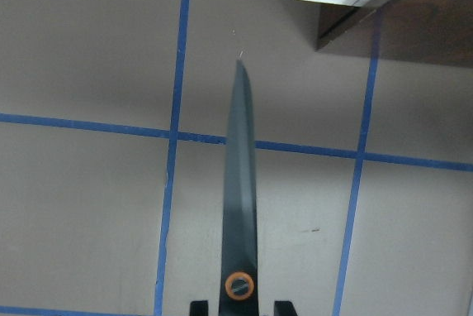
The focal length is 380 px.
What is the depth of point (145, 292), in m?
0.496
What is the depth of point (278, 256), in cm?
50.1
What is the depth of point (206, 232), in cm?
49.1
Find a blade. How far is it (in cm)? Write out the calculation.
Location: (237, 314)
Edges: (224, 203), (255, 203)
Span in pixels = 255 − 224 = 31 px
Real span ≈ 1.2 cm
Depth = focal length × real span / span in pixels = 380 × 1.2 / 31 = 14.7 cm
